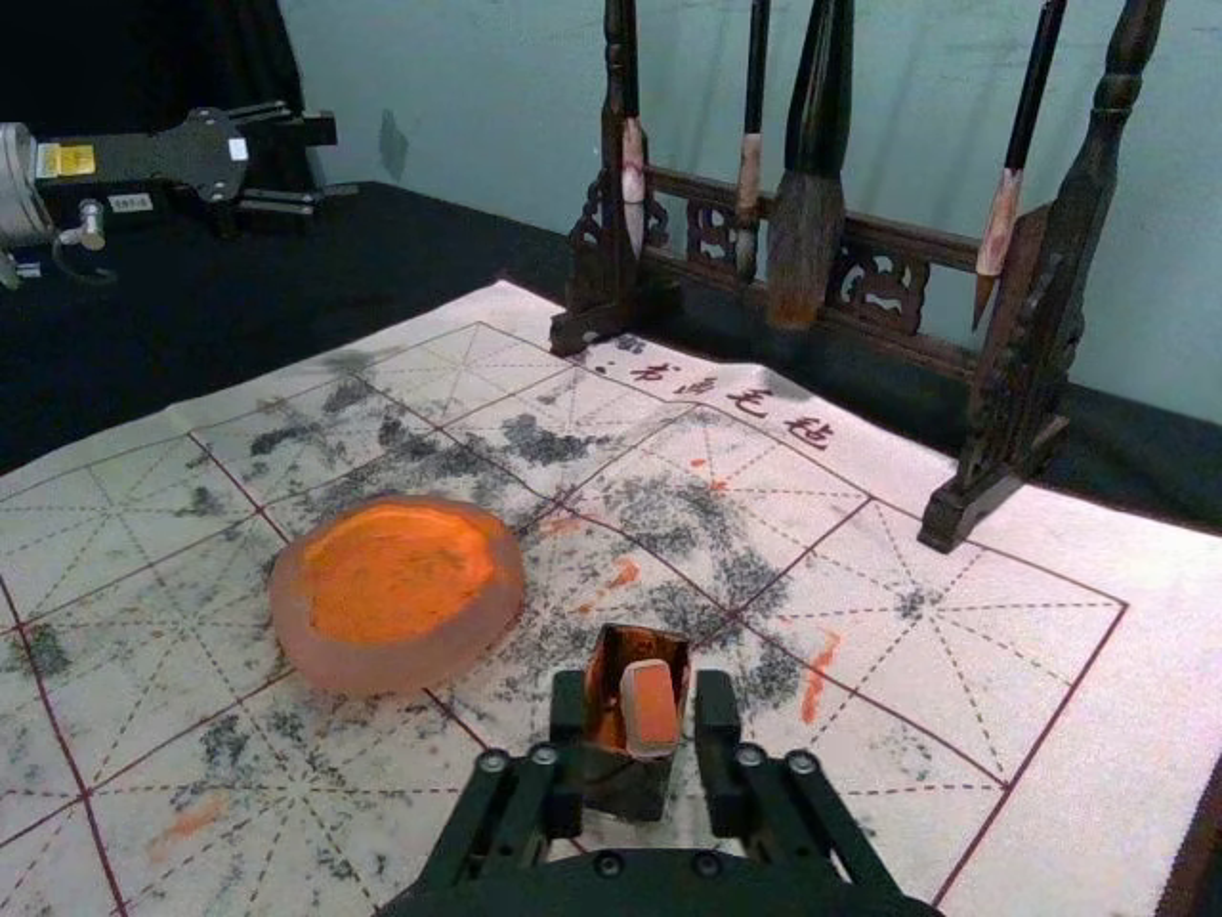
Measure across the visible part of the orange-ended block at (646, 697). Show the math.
Real size ≈ 2.0 cm
Endpoints: (641, 662), (657, 758)
Apparent size = √((657 - 641)² + (758 - 662)²) = 97 px
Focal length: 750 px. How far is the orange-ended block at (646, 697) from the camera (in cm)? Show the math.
Distance from the camera = focal length × real size / apparent size = 750 × 2.0 / 97 = 15.5 cm
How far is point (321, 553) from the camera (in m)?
0.30
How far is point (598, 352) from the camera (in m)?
0.46
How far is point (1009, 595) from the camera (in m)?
0.28
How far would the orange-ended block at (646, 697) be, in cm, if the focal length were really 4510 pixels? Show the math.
Distance from the camera = focal length × real size / apparent size = 4510 × 2.0 / 97 = 93.0 cm
